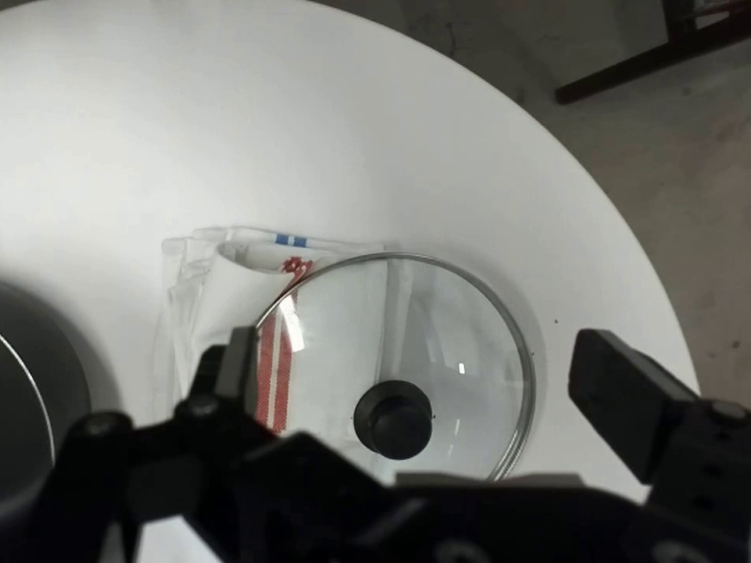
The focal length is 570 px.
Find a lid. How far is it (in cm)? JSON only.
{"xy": [395, 364], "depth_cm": 45.8}
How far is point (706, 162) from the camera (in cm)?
123.5
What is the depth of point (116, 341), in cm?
48.5
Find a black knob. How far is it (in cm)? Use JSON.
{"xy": [392, 417], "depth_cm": 41.7}
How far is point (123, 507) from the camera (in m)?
0.092
